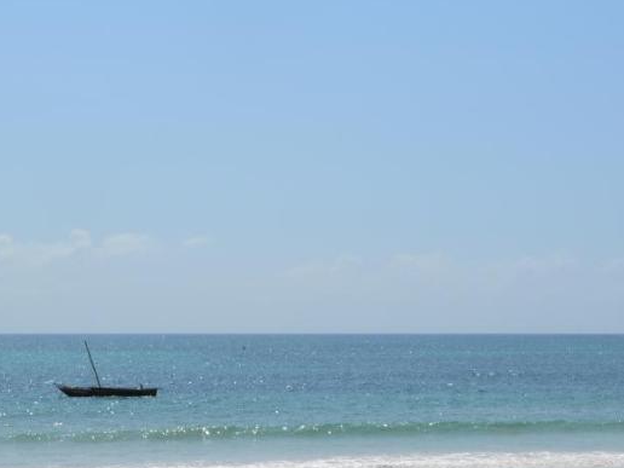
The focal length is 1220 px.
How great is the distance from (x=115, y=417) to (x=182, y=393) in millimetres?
23159

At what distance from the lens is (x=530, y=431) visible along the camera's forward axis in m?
41.1

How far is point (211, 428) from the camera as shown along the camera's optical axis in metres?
41.5

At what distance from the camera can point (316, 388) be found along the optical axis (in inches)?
3078

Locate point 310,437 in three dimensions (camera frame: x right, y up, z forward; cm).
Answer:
(-6, -660, 3930)

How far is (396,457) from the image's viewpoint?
3184 centimetres

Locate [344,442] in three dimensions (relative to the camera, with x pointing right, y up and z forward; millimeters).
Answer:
(976, -6382, 37145)

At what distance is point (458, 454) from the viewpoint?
32971mm

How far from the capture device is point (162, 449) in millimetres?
35212

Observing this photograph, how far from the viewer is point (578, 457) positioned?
103 ft

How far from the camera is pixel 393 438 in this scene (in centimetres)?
3852

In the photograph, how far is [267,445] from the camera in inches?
1434

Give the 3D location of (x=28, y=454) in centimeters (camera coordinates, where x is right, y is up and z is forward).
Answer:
(-788, -614, 3357)

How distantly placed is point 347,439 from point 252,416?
46.4 ft

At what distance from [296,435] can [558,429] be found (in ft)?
29.8
